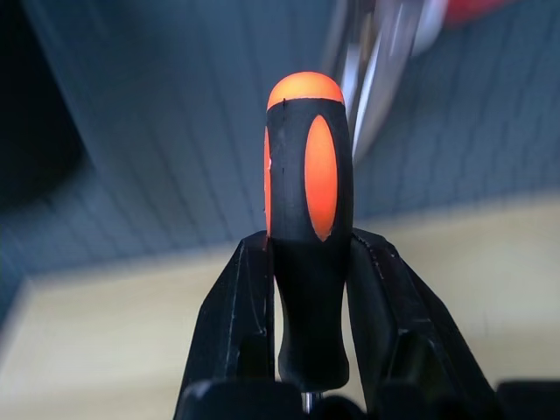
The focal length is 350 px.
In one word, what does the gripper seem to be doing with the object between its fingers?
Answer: Holding
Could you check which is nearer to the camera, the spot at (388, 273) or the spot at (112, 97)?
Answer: the spot at (388, 273)
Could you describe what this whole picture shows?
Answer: A black gripper holds a tool with a black and orange handle upright in the middle of the view. Behind it, out of focus, are a blue-grey surface with faint lines and a pale cream area. Some blurry shiny shapes and a bit of red show near the top right, and a dark shape sits at the left edge.
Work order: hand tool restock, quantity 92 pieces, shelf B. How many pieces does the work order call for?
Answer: 92 pieces
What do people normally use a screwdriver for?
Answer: Turning screws
